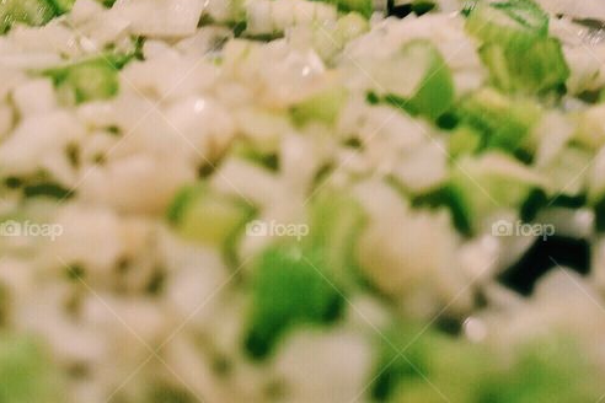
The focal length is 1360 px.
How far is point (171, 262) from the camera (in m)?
0.238
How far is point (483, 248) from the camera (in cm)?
24.5
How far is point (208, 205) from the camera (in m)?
0.241
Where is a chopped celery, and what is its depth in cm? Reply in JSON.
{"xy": [287, 296], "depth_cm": 22.8}
